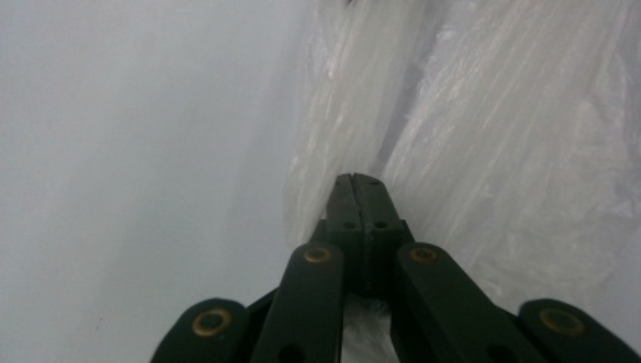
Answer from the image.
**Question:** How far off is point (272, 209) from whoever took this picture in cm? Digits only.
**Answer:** 11.8

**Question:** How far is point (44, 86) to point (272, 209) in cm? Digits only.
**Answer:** 11.9

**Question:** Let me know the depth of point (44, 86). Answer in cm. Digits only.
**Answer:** 14.3

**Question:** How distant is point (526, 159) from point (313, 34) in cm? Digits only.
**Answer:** 9.0

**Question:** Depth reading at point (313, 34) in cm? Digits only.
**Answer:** 12.1

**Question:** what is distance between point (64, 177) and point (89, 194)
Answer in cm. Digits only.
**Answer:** 1.5

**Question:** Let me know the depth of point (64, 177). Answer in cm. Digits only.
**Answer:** 13.2

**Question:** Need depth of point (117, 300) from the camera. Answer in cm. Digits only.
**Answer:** 11.8

